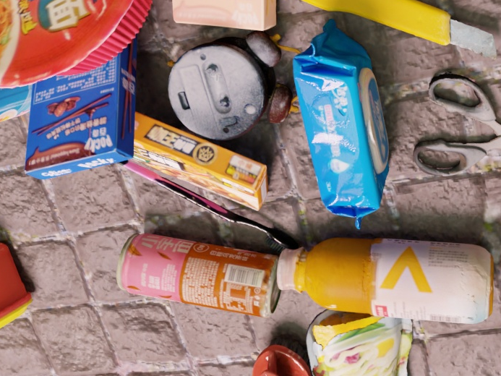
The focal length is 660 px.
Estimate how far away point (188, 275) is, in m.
0.599
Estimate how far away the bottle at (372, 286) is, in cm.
59.0
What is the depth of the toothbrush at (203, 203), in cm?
61.8
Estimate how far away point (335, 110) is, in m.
0.510
